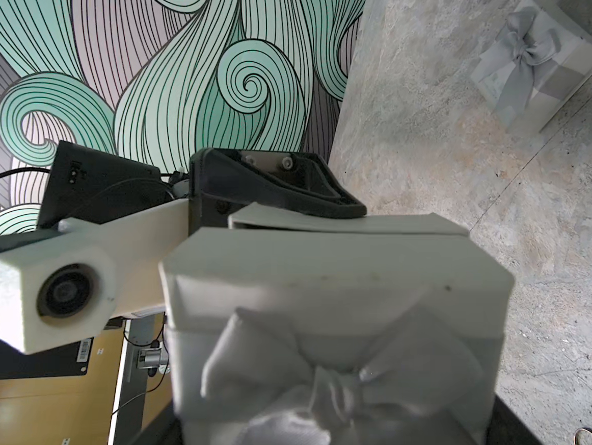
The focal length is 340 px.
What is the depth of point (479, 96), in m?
0.351
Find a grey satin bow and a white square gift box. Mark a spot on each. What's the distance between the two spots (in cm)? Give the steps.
Grey satin bow: pixel (509, 51), depth ≈ 26.9 cm
White square gift box: pixel (542, 57), depth ≈ 24.1 cm
Gap in the image plane ≈ 1.8 cm
Depth gap = 26.9 − 24.1 = 2.8 cm
Straight-line distance = √(gap in the image plane² + depth gap²) = √(1.8² + 2.8²) = 3.3 cm
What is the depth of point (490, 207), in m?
0.322
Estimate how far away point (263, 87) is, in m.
0.714
